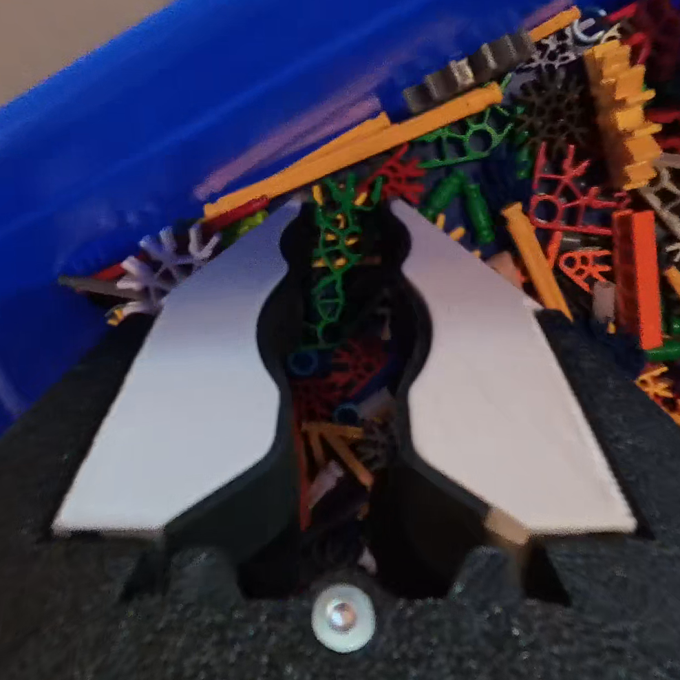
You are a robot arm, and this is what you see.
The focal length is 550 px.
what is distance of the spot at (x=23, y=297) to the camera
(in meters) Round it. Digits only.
0.14

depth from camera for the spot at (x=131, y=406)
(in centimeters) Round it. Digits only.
8

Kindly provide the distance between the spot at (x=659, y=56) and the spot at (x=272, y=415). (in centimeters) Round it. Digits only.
13

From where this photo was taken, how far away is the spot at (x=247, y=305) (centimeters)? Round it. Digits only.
10

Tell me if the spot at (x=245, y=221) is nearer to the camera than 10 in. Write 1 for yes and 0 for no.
1

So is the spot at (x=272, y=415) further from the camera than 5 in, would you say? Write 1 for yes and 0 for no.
0

